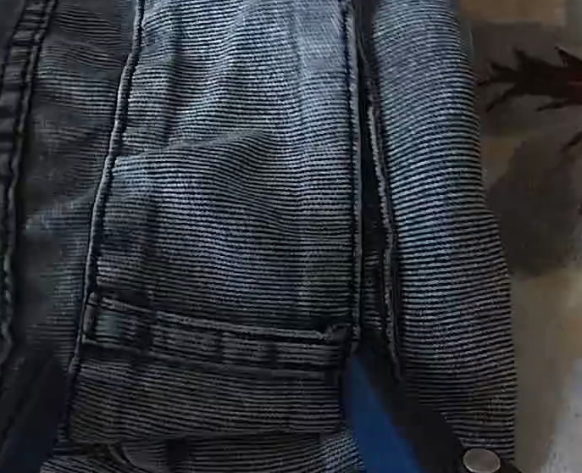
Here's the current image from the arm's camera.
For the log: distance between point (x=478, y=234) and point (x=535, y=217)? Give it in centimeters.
Roughly 3.9 cm.
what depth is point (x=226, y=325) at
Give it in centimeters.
Approximately 11.3 cm.
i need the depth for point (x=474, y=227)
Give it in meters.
Around 0.109 m.
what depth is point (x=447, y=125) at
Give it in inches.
Roughly 4.5 in.
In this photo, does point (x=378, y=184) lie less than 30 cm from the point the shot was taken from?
yes
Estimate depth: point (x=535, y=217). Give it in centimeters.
Maybe 13.6 cm.
